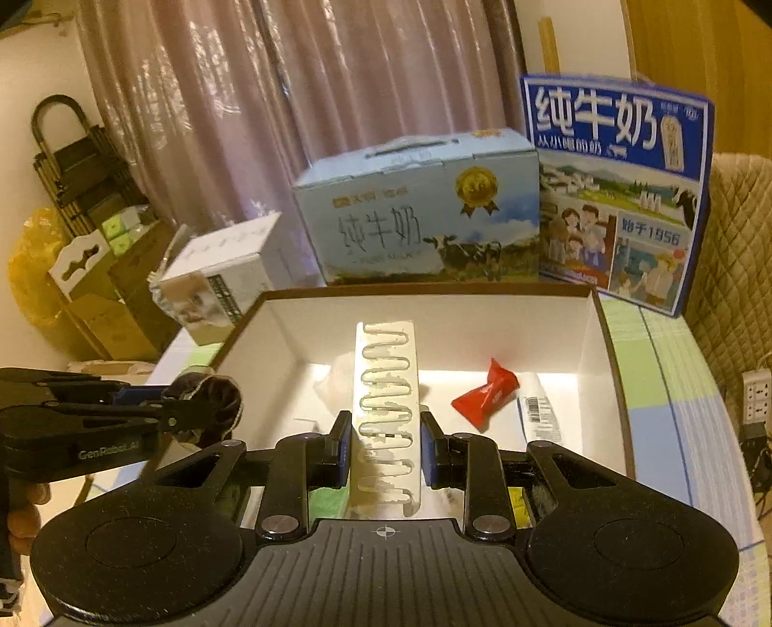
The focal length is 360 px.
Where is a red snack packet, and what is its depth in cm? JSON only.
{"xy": [481, 401], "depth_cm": 33.4}
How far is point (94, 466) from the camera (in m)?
0.106
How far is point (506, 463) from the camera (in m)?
0.086
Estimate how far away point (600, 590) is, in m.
0.036
